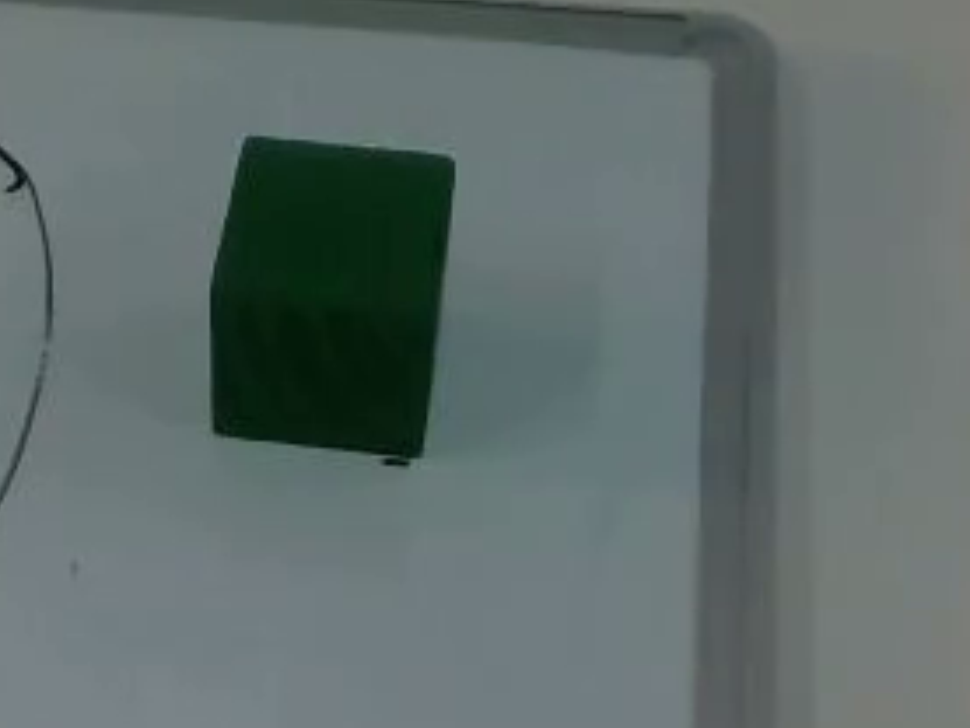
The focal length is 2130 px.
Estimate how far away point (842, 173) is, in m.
0.553
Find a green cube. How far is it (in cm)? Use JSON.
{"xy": [330, 288], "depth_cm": 45.1}
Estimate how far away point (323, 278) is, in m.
0.453
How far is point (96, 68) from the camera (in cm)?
57.8
